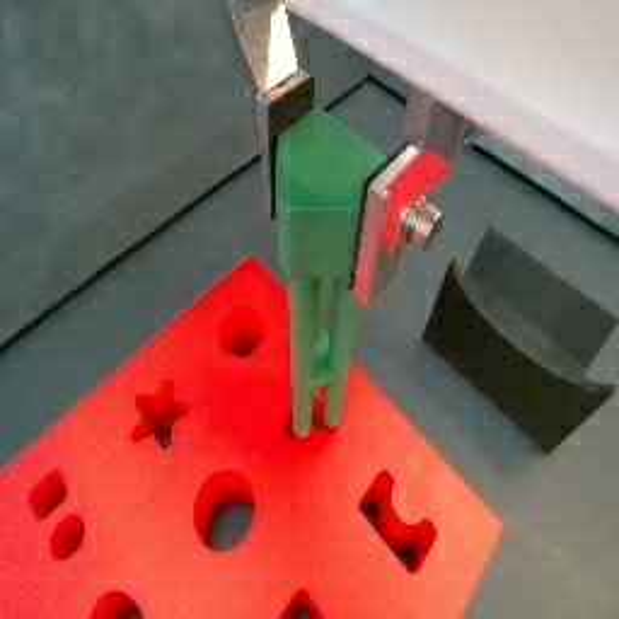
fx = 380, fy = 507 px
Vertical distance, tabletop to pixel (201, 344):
0.049 m
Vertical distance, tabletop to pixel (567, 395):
0.052 m
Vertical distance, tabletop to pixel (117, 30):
0.113 m
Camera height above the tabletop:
0.276 m
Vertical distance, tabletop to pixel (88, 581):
0.049 m
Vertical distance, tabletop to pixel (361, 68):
0.019 m
